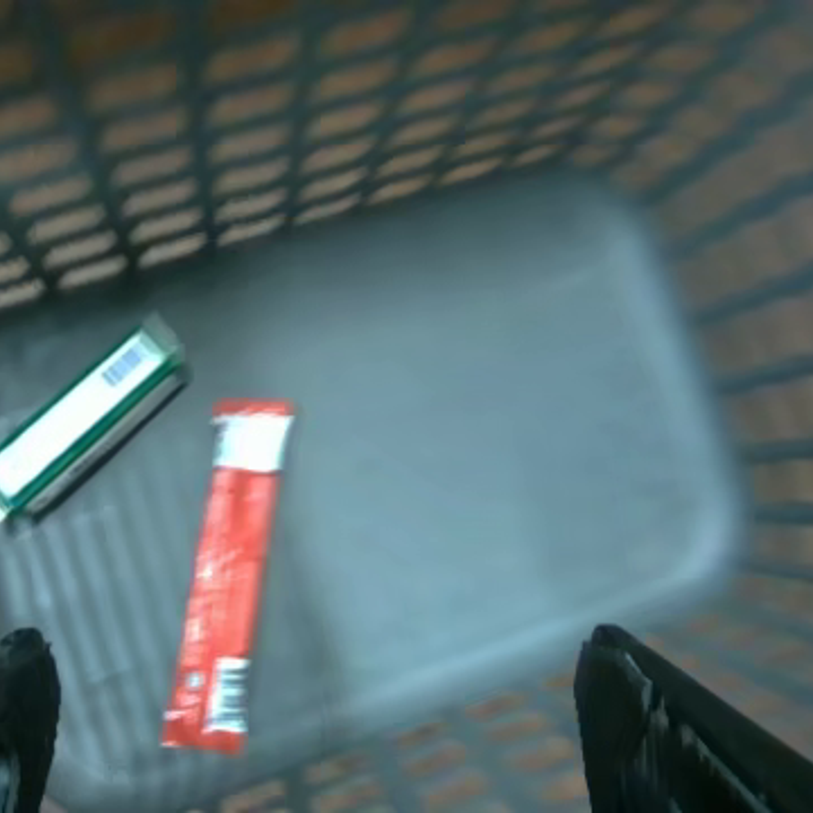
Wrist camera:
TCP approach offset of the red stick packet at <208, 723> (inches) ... 6.1
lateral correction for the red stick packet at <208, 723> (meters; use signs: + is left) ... +0.049
